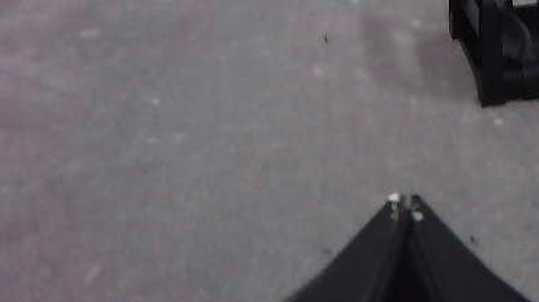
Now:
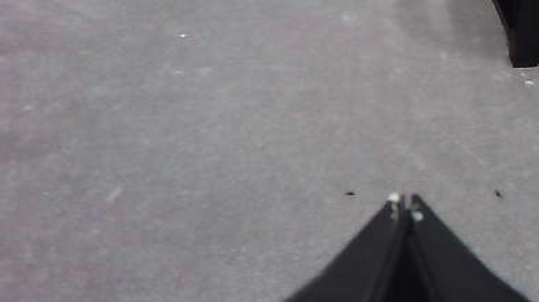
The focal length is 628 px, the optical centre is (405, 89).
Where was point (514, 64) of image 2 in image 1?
[483, 104]
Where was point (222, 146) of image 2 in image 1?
[198, 213]
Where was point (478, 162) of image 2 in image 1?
[452, 208]
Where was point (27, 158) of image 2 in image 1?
[5, 243]
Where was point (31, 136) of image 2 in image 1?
[8, 219]
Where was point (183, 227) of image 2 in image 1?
out of view
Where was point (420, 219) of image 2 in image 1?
on the gripper
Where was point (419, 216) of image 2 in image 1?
on the gripper
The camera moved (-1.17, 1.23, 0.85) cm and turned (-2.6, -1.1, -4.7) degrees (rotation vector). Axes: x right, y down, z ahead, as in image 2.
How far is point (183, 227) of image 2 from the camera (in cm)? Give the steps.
In image 1: out of view, so can't triangulate
Depth by eye ≈ 28.8 cm
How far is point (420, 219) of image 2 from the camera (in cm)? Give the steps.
In image 1: it moves with the camera, so can't triangulate
Depth by eye ≈ 11.7 cm
